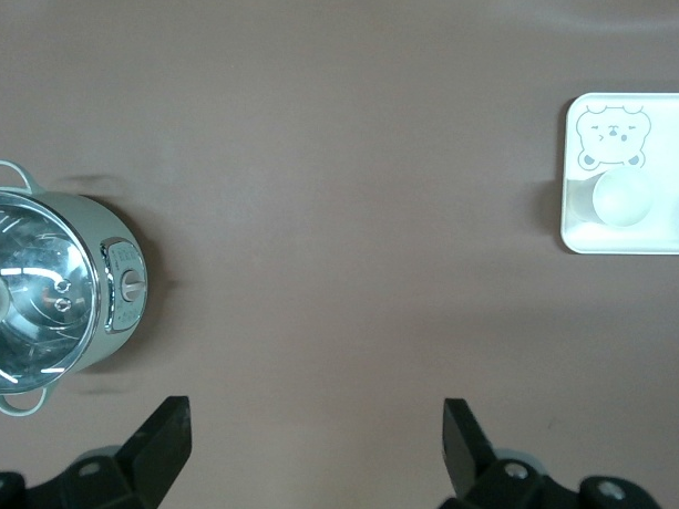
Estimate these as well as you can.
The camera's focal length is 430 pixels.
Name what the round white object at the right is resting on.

a white rectangular tray

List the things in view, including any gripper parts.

There is a pale green electric pot with a clear lid, a white tray with a round white cup-like object on it, and two black gripper fingers, all over a plain greyish surface.

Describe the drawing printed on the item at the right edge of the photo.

It is a simple line drawing of a bear's face with paws.

please estimate depth for point column 520, row 209
(Unit: inches) Just the number.

23.8

